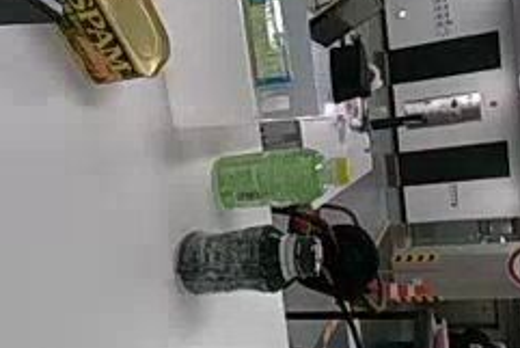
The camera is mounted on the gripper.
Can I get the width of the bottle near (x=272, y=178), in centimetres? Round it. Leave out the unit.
6

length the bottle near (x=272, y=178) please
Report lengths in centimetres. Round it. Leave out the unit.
15

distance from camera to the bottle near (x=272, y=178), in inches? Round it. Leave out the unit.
20

